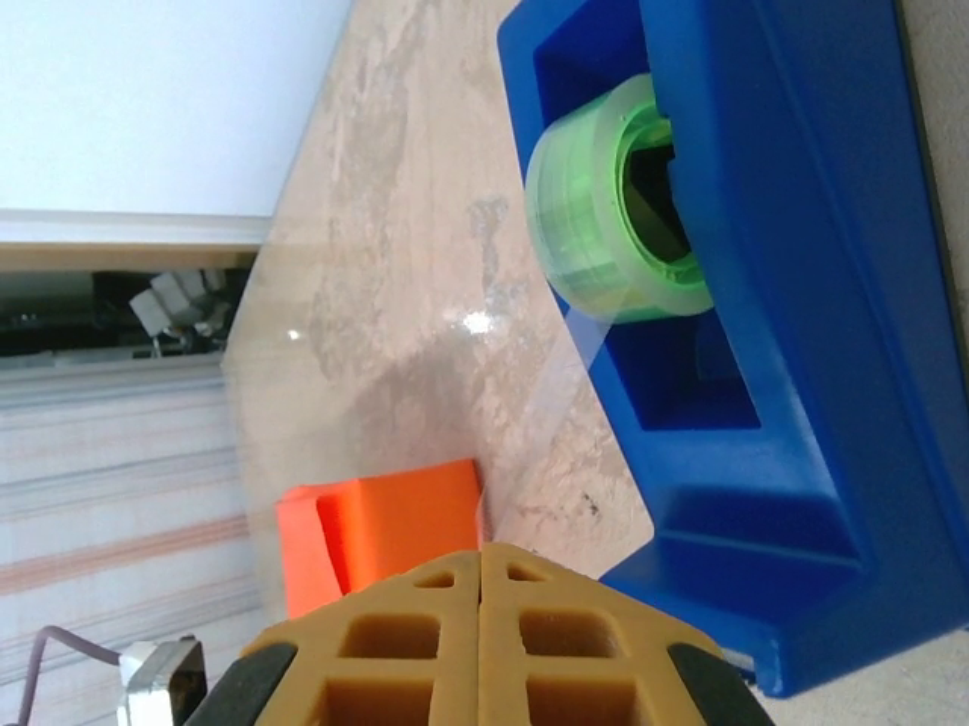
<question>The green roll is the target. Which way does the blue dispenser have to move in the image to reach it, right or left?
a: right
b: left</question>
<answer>b</answer>
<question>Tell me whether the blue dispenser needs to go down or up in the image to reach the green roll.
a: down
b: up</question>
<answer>b</answer>
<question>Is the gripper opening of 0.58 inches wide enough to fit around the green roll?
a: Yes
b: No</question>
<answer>b</answer>
